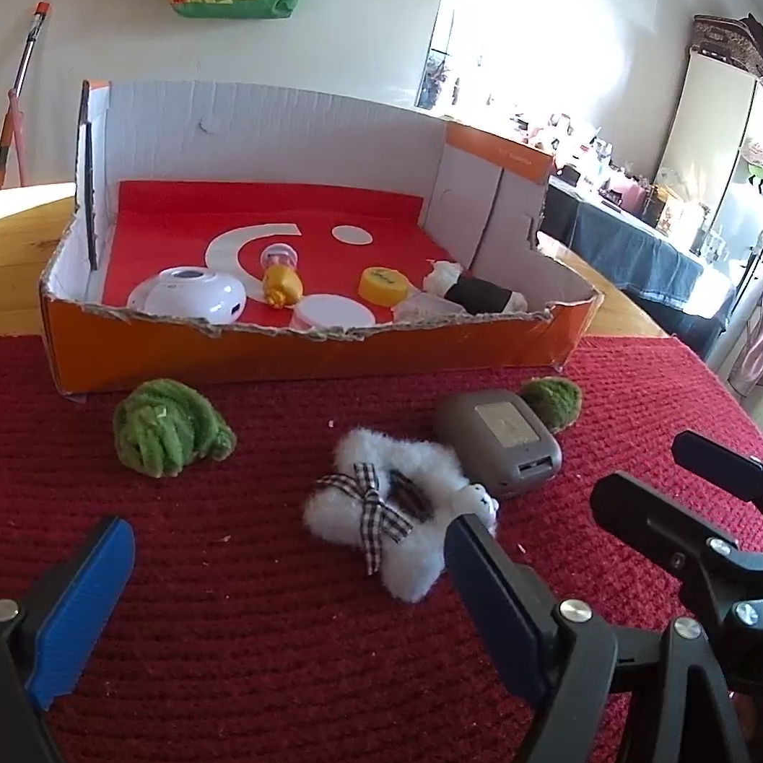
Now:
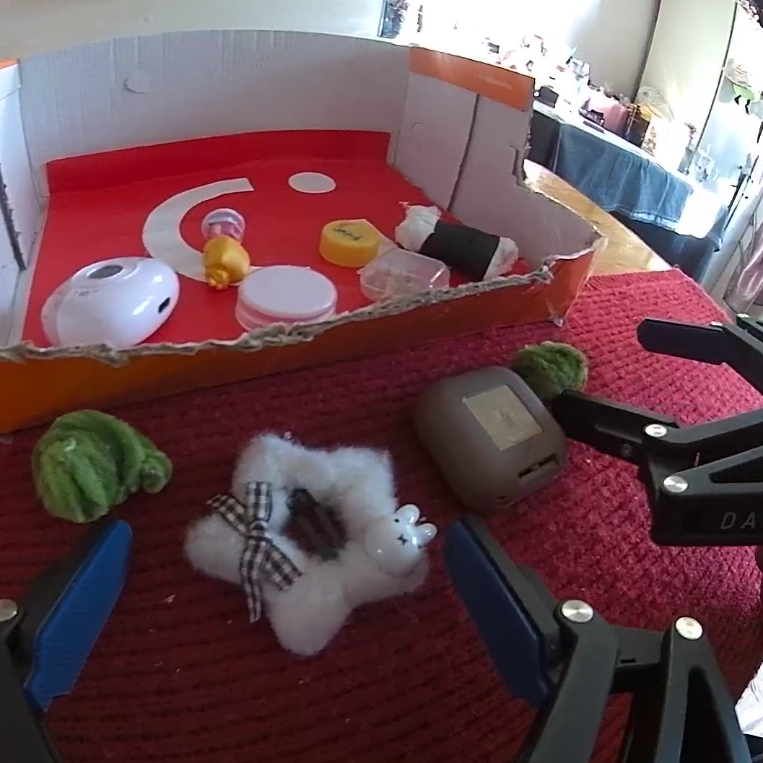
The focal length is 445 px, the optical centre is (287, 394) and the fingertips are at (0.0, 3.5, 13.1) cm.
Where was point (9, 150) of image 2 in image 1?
[97, 161]
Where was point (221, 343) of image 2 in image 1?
[296, 332]
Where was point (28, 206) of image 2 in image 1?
[101, 216]
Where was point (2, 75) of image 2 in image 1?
[100, 93]
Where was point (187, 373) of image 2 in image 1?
[256, 360]
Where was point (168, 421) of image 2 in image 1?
[228, 403]
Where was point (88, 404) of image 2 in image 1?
[167, 375]
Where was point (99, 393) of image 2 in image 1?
[174, 369]
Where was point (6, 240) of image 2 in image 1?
[86, 239]
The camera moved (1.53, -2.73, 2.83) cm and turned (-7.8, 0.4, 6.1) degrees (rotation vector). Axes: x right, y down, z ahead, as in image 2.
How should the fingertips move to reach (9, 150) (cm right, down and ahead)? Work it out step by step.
Match in image 1: (97, 161)
Lens distortion: too large to triangulate
Estimated depth ≈ 18.5 cm
Right of the camera ≈ -15.6 cm
Down from the camera ≈ -13.7 cm
From the fingertips = (right, down, depth) − fingertips = (-15.6, -13.7, 18.5) − (0.0, 3.5, 13.1) = (-15.6, -17.2, 5.4) cm
Between the fingers? no
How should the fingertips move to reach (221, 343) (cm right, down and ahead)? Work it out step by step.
Match in image 1: (296, 332)
Lens distortion: small
With the camera's turn undone = (296, 332) rotated by (7.8, -0.4, -6.1) degrees = (283, 268)
Parallax in y = 268 − 343 = -75 px
Pixels from centre = 268 − 394 = -126 px
Depth = (focal length × move down − pixels from centre × move ahead) ÷ parallax = (445 × (-2.73) − (-126) × 2.83) ÷ (-75) = (-1214.85 − (-356.58)) ÷ (-75) = -858.27 ÷ (-75) = 11.4 cm
Right of the camera = (x − centre x) × depth ÷ focal length = (221 − 287) × 11.4 ÷ 445 = -1.7 cm
Down from the camera = (y − centre y) × depth ÷ focal length = (343 − 394) × 11.4 ÷ 445 = -1.3 cm
From the fingertips = (right, down, depth) − fingertips = (-1.7, -1.3, 11.4) − (0.0, 3.5, 13.1) = (-1.7, -4.8, -1.7) cm
Between the fingers? no
